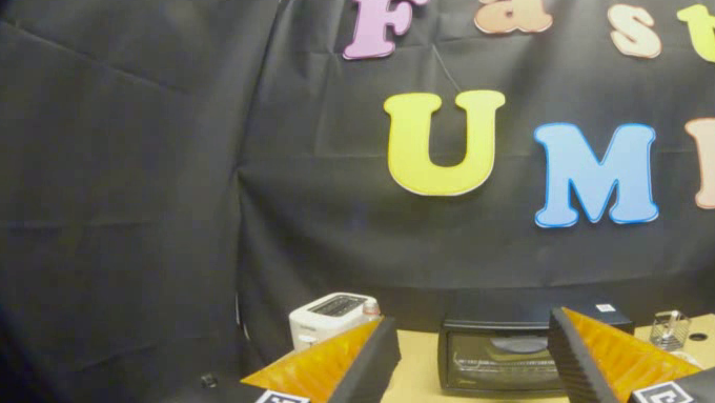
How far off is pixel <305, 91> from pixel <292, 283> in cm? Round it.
73 cm

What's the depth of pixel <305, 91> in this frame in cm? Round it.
112 cm

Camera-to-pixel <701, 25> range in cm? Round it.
56 cm

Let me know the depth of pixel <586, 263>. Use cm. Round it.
74 cm

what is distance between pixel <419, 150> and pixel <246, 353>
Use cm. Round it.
98 cm

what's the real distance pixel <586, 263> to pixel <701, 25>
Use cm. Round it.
114 cm

